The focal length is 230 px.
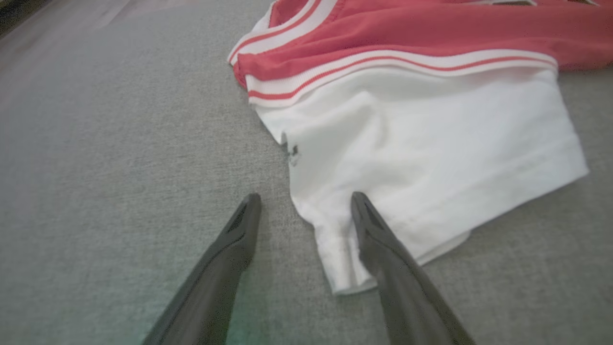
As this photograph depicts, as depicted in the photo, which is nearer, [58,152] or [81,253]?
[81,253]

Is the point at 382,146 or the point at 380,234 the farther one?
the point at 382,146

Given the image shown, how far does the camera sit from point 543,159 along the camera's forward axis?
3.62 inches

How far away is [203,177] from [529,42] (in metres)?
0.18

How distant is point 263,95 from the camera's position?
0.12 m

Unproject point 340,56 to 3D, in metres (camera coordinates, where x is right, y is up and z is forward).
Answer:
(0.019, 0.068, 0.125)

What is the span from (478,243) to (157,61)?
224 mm

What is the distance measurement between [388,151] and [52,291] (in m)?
0.15

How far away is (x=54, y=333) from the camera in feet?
0.26

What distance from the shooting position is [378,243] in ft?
0.26

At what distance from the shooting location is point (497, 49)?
11.6 centimetres

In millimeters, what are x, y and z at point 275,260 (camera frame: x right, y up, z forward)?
(-12, -29, 88)

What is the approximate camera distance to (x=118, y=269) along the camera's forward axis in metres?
0.09

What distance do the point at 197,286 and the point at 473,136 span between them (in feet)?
0.40

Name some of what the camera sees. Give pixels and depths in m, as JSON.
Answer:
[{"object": "white sleeve", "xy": [421, 157], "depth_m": 0.103}]

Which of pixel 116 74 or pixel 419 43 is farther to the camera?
pixel 116 74

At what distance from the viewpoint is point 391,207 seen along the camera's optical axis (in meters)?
0.10

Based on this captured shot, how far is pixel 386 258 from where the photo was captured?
0.07 m
